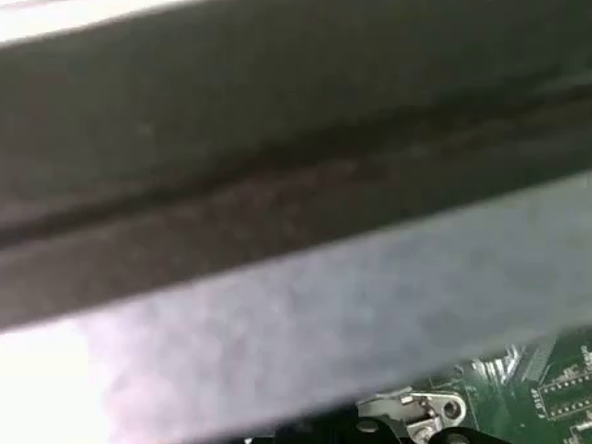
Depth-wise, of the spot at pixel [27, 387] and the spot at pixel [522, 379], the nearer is the spot at pixel [27, 387].
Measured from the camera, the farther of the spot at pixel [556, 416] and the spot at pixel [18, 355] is the spot at pixel [556, 416].
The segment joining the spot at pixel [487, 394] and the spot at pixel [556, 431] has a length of 3 centimeters.
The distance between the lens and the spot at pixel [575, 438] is 17 centimeters.
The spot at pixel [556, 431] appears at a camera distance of 17 centimeters.
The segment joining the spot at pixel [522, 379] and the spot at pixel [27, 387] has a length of 15 centimeters.
